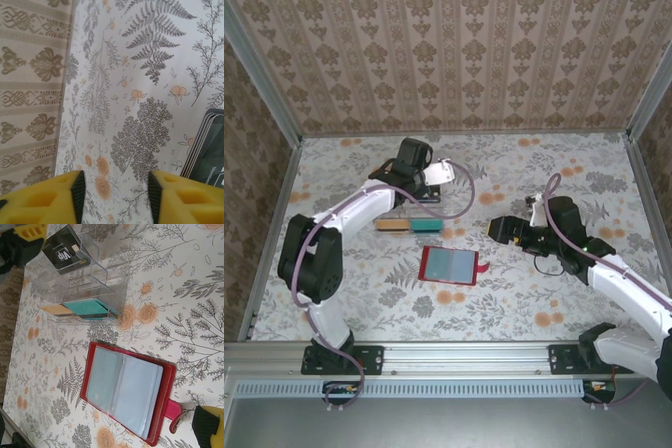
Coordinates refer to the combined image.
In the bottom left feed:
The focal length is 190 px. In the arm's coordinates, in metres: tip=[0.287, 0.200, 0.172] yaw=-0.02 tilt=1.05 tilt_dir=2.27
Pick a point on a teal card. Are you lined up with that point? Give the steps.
Teal card: pixel (85, 308)
Spot straight below the gripper: (215, 403)
Error right in the picture: about -0.157 m
Error up in the picture: about 0.150 m
Picture right, in the arm's axes = (cos(yaw), sin(yaw)) = (cos(-0.02), sin(-0.02)) = (1.000, -0.020)
Picture up, in the arm's axes = (-sin(yaw), cos(yaw)) = (0.020, 1.000)
Move = error right * picture right + error up * picture up = -0.157 * (1.000, -0.020) + 0.150 * (0.020, 1.000) = (-0.154, 0.153) m
Target = tip + move = (0.287, 0.200) + (-0.154, 0.153) = (0.133, 0.353) m
Distance to move = sqrt((-0.154)^2 + 0.153^2) = 0.217 m
Lined up (within 0.02 m)? 0.217 >= 0.02, so no
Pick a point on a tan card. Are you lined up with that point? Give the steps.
Tan card: pixel (54, 310)
Spot straight below the gripper: (215, 403)
Error right in the picture: about -0.258 m
Error up in the picture: about 0.183 m
Picture right, in the arm's axes = (cos(yaw), sin(yaw)) = (cos(-0.02), sin(-0.02)) = (1.000, -0.020)
Picture up, in the arm's axes = (-sin(yaw), cos(yaw)) = (0.020, 1.000)
Move = error right * picture right + error up * picture up = -0.258 * (1.000, -0.020) + 0.183 * (0.020, 1.000) = (-0.254, 0.188) m
Target = tip + move = (0.287, 0.200) + (-0.254, 0.188) = (0.033, 0.388) m
Distance to move = sqrt((-0.254)^2 + 0.188^2) = 0.316 m
Lined up (within 0.02 m)? 0.316 >= 0.02, so no
